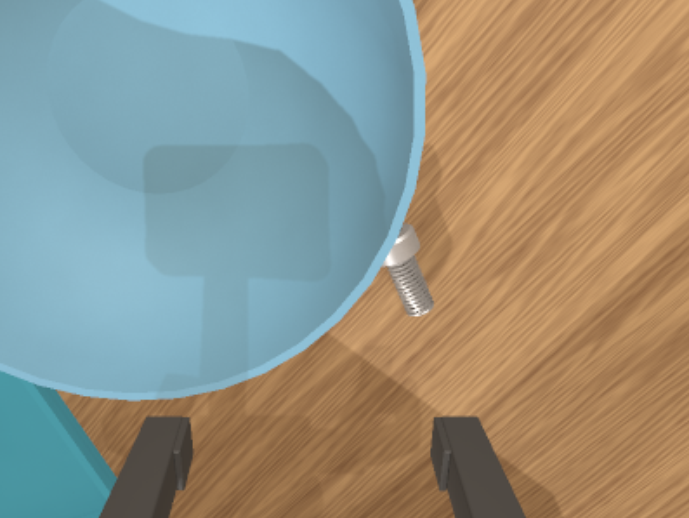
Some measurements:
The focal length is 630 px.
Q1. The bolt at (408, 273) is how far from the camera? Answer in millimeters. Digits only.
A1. 246

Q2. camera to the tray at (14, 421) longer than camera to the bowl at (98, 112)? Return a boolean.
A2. True

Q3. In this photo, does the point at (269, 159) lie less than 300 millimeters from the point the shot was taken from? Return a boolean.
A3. True

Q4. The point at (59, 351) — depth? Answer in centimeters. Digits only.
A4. 21.4

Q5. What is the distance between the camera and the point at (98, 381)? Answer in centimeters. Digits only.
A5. 20.8

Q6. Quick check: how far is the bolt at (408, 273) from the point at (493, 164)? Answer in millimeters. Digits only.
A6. 52

